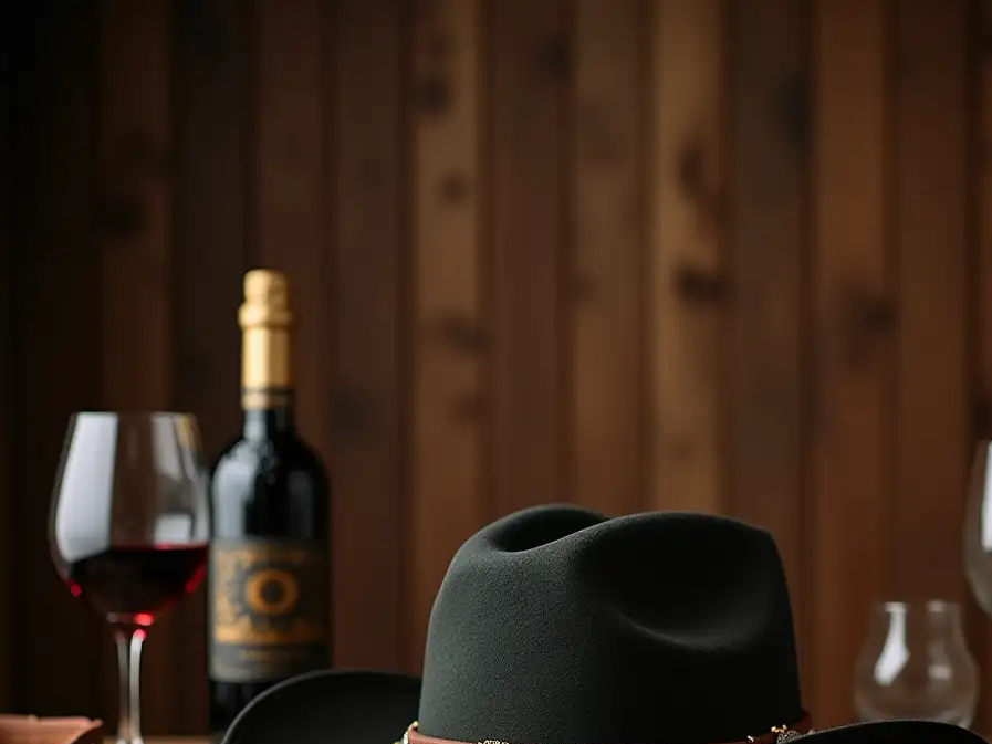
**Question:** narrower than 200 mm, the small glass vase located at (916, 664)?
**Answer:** Yes

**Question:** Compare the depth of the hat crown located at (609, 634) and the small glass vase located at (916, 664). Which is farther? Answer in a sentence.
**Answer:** Between the hat crown located at (609, 634) and the small glass vase located at (916, 664), the one lying at greater depth is the small glass vase.

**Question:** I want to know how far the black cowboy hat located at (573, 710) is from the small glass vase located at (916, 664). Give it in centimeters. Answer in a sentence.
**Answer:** The black cowboy hat located at (573, 710) and the small glass vase located at (916, 664) are 36.2 cm apart.

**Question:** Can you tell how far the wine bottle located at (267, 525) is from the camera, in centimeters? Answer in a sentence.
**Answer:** The wine bottle located at (267, 525) appears at a camera distance of 147.6 cm.

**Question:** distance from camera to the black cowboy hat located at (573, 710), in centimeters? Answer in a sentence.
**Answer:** The range from the camera to the black cowboy hat located at (573, 710) is 118.0 cm.

